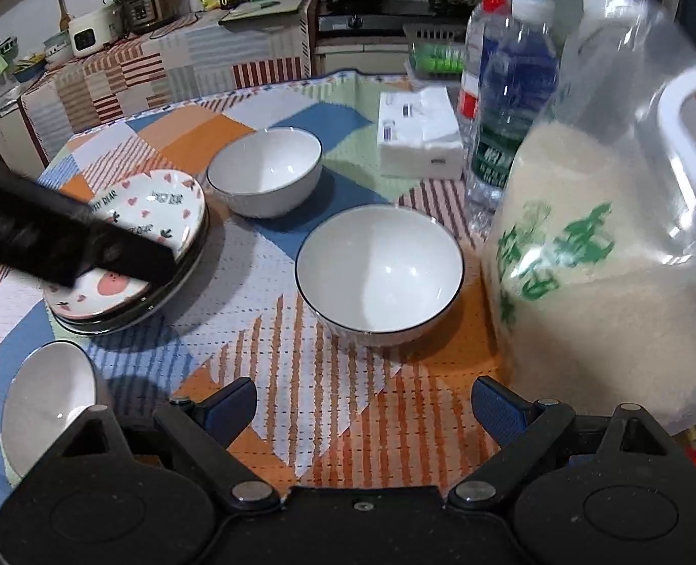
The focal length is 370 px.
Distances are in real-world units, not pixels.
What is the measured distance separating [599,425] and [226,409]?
0.108m

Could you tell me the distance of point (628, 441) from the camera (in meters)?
0.071

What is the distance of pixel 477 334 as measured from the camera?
293 millimetres

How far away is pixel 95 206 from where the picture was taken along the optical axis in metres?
0.376

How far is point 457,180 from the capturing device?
41.3cm

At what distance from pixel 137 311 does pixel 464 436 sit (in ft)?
0.911

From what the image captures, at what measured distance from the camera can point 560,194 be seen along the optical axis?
182 millimetres

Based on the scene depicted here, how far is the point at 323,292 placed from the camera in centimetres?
29.4

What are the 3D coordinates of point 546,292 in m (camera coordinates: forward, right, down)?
(0.172, 0.099, 0.004)

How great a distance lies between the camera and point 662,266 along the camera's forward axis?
0.127 m

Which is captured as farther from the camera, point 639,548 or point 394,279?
point 394,279

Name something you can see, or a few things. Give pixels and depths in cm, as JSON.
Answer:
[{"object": "rice bag", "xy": [622, 230], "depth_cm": 14.9}, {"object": "bottles", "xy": [508, 93], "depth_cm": 25.0}, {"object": "kitchen counter", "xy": [175, 52], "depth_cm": 110.6}, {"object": "carrot plate", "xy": [165, 204], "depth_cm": 38.7}]

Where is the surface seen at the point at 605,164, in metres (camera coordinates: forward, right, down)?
(0.159, 0.134, -0.064)

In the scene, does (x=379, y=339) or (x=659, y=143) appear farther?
(x=379, y=339)

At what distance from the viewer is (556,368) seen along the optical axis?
0.563ft

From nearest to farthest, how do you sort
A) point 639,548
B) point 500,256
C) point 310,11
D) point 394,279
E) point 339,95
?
1. point 639,548
2. point 500,256
3. point 394,279
4. point 339,95
5. point 310,11

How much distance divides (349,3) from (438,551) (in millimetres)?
1610

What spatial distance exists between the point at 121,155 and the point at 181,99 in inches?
36.68
